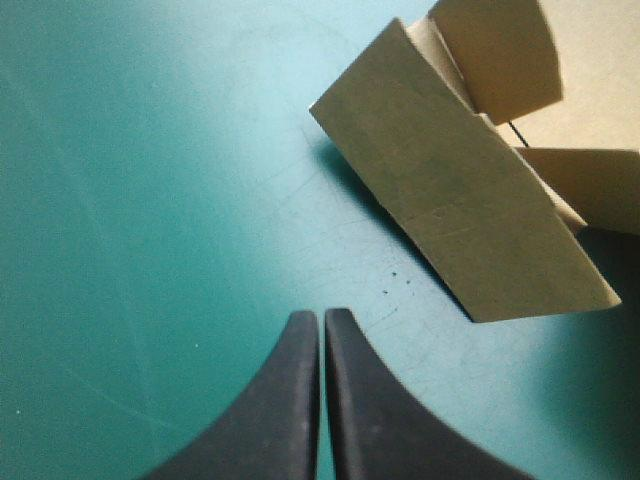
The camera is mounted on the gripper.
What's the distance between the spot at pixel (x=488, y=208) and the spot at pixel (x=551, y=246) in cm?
approximately 3.6 centimetres
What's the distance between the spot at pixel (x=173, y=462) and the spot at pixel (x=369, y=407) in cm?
approximately 2.9 centimetres
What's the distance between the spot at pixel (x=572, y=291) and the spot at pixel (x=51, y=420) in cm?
approximately 31.9 centimetres
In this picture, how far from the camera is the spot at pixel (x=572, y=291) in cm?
approximately 25.9 centimetres
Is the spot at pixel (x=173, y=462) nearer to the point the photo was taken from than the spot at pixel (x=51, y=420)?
yes
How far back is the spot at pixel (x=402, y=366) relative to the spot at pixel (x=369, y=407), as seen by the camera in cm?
approximately 24.8 centimetres
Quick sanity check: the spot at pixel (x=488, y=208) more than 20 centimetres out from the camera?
yes
